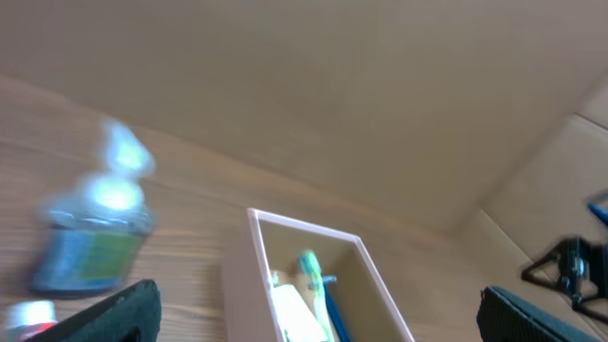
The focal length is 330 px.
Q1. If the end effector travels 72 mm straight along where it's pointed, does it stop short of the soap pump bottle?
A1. Yes

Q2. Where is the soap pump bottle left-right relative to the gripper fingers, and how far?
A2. Left 186 mm

